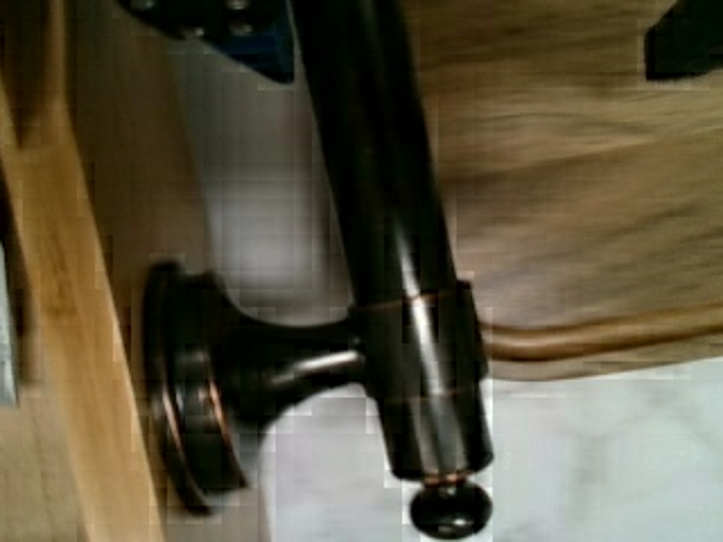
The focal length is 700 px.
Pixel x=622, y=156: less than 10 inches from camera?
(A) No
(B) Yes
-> B
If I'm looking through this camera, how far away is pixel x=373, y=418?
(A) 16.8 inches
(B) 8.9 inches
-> B
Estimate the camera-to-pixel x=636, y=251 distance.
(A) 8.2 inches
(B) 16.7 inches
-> A
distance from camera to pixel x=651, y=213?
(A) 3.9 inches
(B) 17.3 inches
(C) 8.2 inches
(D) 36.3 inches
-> C
